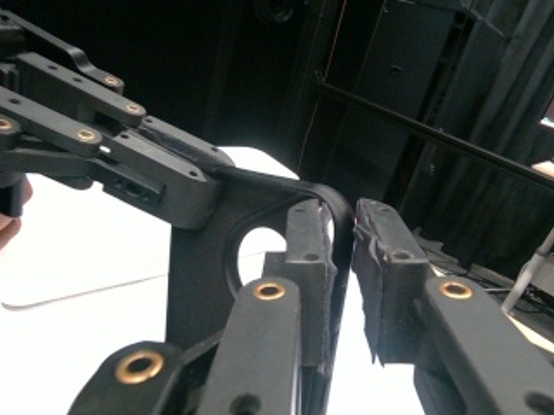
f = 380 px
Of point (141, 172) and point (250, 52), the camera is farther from point (250, 52).
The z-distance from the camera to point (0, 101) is 0.13 m.
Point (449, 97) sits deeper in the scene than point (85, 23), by 0.41 m.
